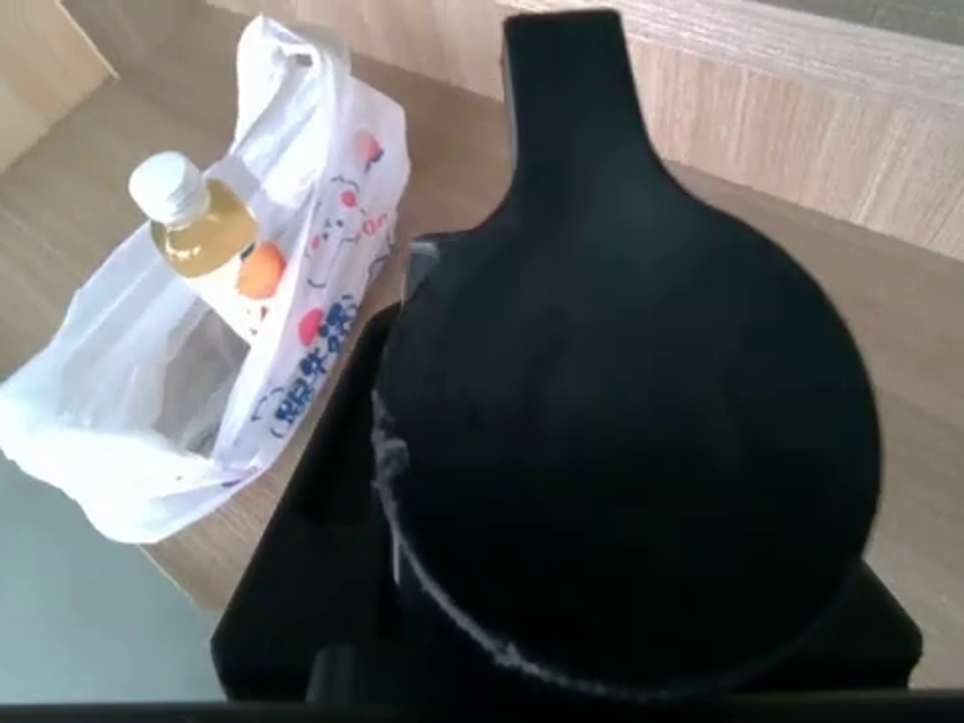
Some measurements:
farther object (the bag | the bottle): bag
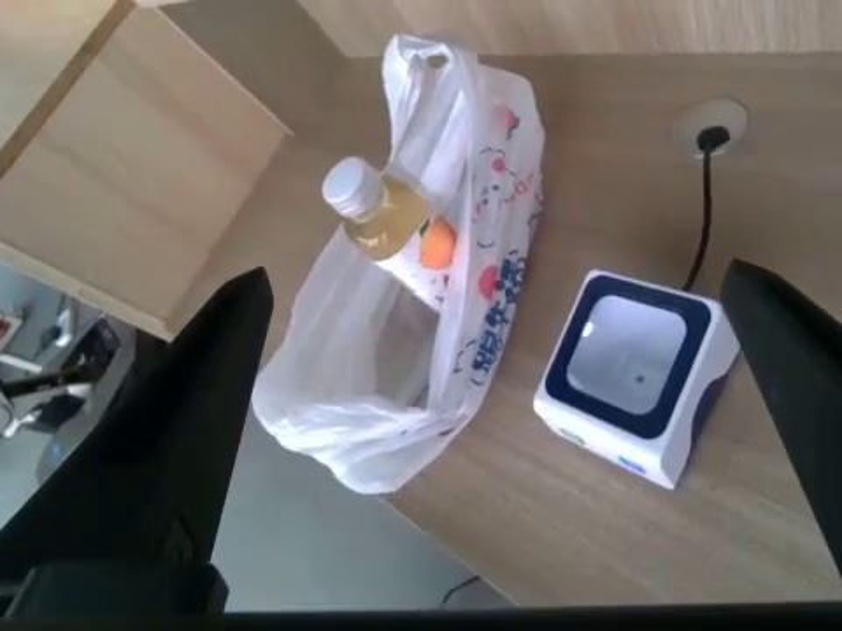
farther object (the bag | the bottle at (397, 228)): bag
